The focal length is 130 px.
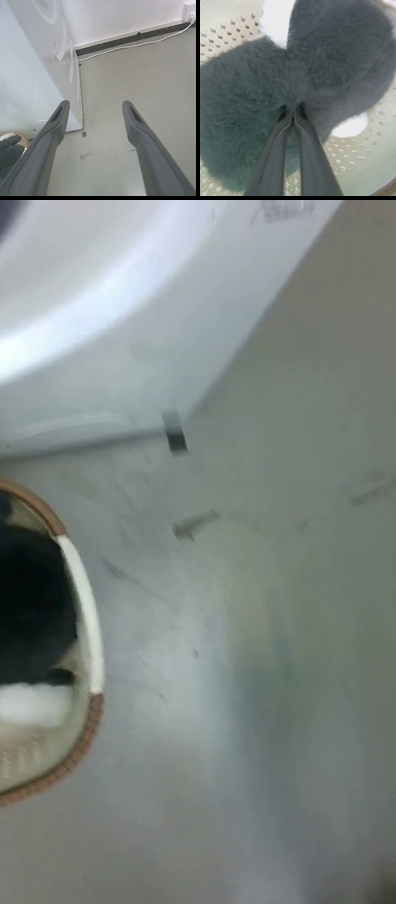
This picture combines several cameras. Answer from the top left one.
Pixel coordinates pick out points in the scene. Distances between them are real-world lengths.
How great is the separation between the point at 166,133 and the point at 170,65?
36.5 cm

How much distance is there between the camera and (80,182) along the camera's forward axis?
0.428m

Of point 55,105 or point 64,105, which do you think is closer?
point 64,105

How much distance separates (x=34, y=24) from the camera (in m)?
0.255

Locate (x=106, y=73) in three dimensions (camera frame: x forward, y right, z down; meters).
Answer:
(0.724, 0.045, -0.136)

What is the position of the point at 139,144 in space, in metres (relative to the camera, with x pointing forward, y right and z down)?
(0.081, 0.025, 0.028)

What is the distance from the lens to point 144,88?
61.5 cm

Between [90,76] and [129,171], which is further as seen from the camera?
[90,76]

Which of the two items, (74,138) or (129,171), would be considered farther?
(74,138)

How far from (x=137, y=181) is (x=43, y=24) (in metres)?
0.507

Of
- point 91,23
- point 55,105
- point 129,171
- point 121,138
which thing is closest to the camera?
point 55,105

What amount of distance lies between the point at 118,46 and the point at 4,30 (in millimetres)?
718

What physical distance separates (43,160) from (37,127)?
0.436 meters

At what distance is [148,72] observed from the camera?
2.204ft

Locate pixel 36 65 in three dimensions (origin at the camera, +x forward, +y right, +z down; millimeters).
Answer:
(265, -126, -66)

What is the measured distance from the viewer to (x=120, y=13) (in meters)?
0.712

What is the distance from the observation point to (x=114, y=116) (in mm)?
558

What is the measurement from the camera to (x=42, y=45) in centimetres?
27.6

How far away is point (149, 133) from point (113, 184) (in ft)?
1.352

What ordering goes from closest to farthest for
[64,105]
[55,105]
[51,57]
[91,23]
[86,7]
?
[64,105] → [51,57] → [55,105] → [86,7] → [91,23]

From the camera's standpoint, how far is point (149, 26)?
30.81 inches

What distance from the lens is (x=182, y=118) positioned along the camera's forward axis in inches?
19.73

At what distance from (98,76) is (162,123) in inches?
15.04
